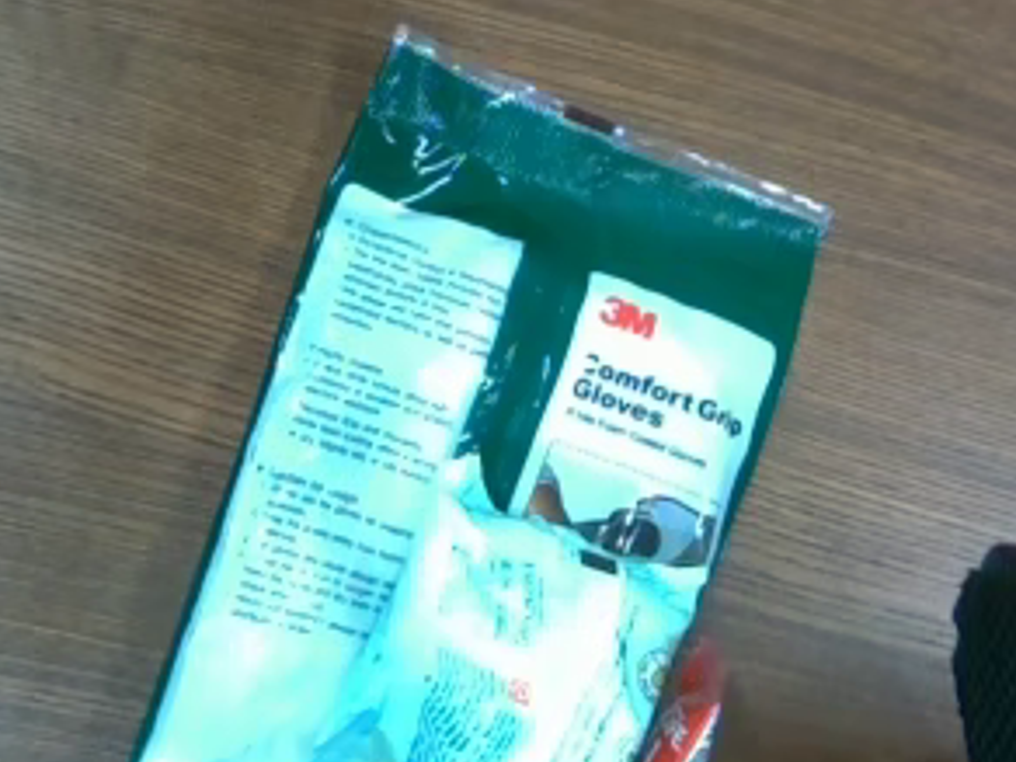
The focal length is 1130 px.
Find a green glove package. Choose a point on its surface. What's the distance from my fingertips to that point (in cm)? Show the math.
Where the fingertips would meet: at (361, 617), depth ≈ 9.5 cm
Green glove package: at (534, 342), depth ≈ 30.0 cm
Forward = object depth - fingertip depth = 30.0 - 9.5 = 20.5 cm
Right of the fingertips ≈ 4.4 cm
Down from the fingertips ≈ -0.1 cm
Total distance = sqrt(forward^2 + right^2 + down^2) = sqrt(20.5^2 + 4.4^2 + (-0.1)^2) = 21.0 cm
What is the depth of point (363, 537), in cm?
28.7
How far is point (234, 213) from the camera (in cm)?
31.0
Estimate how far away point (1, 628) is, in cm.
28.9
